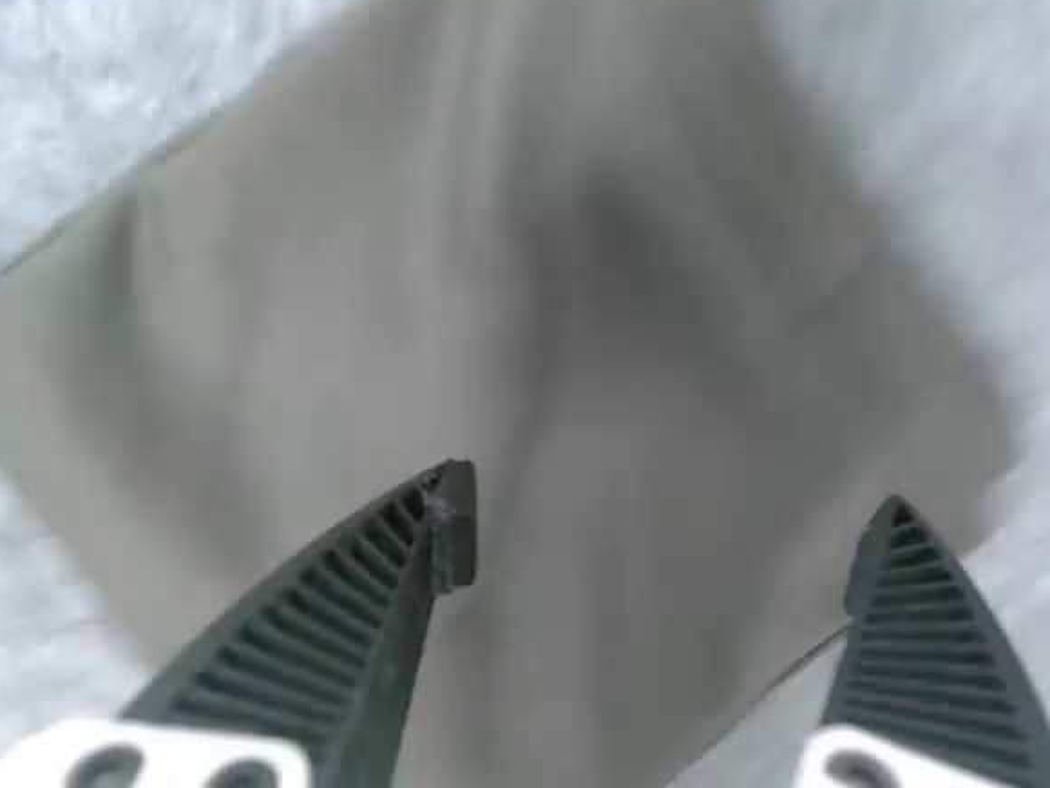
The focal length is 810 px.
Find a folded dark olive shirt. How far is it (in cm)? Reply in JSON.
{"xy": [533, 227], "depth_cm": 16.9}
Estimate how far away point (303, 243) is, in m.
0.167
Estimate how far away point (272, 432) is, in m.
0.172
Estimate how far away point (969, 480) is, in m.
0.181
